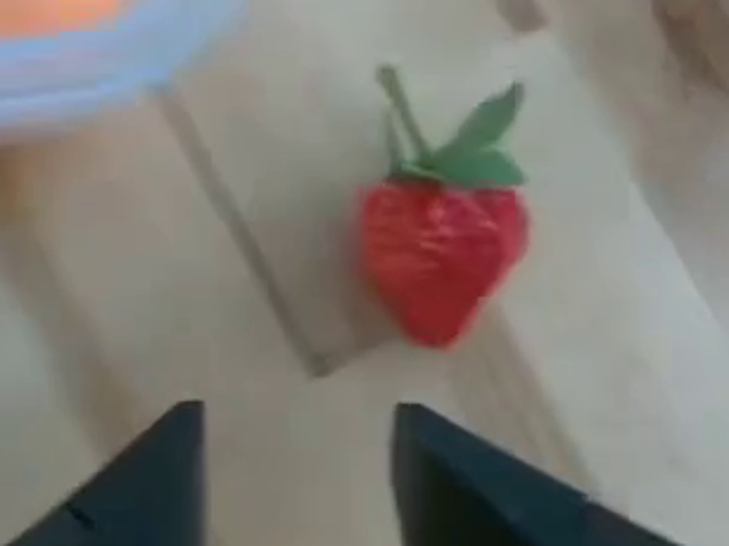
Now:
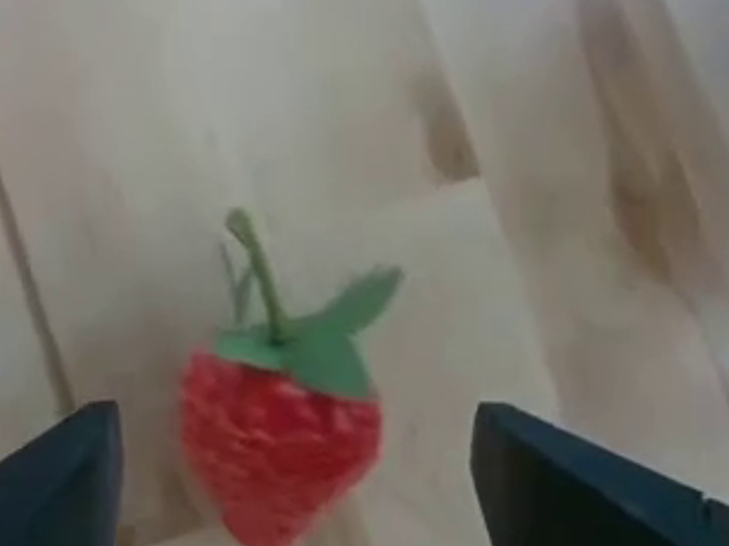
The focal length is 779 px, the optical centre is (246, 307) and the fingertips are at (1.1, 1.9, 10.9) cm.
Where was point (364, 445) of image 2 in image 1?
[518, 229]
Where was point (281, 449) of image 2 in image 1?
[457, 243]
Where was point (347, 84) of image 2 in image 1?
out of view
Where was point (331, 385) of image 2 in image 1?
[487, 182]
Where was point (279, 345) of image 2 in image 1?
[430, 168]
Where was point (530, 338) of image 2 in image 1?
[614, 149]
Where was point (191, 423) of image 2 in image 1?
[377, 241]
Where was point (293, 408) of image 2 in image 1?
[462, 206]
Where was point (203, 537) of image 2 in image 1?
[388, 348]
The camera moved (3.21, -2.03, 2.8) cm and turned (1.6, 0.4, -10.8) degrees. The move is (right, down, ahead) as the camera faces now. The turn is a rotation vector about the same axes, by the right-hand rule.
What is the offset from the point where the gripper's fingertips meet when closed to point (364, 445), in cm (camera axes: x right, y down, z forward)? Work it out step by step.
Match in image 1: (518, 229)
Lens distortion: small
Corrected for the turn = (518, 229) rotated by (-1.6, -0.4, 10.8) degrees = (519, 303)
Parallax in x = 519 - 364 = 155 px
Pixels from centre = 519 - 246 = 273 px
Depth = (focal length · move right - pixels from centre · move ahead) / parallax = (779 · 3.21 - 273 · 2.8) / 155 = (2500.59 - 764.4) / 155 = 1736.19 / 155 = 11.2 cm
Right of the camera = (x - centre x) · depth / focal length = (364 - 246) · 11.2 / 779 = 1.7 cm
Down from the camera = (y - centre y) · depth / focal length = (445 - 307) · 11.2 / 779 = 2.0 cm
Offset = (right, down, depth) - fingertips = (1.7, 2.0, 11.2) - (1.1, 1.9, 10.9) = (0.6, 0.1, 0.3) cm
Would closing now pinch that exact spot? yes
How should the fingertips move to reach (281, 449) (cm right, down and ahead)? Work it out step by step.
Match in image 1: (457, 243)
Lens distortion: small
Corrected for the turn = (457, 243) rotated by (-1.6, -0.4, 10.8) degrees = (457, 305)
Parallax in x = 457 - 281 = 176 px
Pixels from centre = 457 - 246 = 211 px
Depth = (focal length · move right - pixels from centre · move ahead) / parallax = (779 · 3.21 - 211 · 2.8) / 176 = (2500.59 - 590.8) / 176 = 1909.79 / 176 = 10.9 cm
Right of the camera = (x - centre x) · depth / focal length = (281 - 246) · 10.9 / 779 = 0.5 cm
Down from the camera = (y - centre y) · depth / focal length = (449 - 307) · 10.9 / 779 = 2.0 cm
Offset = (right, down, depth) - fingertips = (0.5, 2.0, 10.9) - (1.1, 1.9, 10.9) = (-0.6, 0.1, 0.0) cm
Would closing now pinch that exact spot? yes
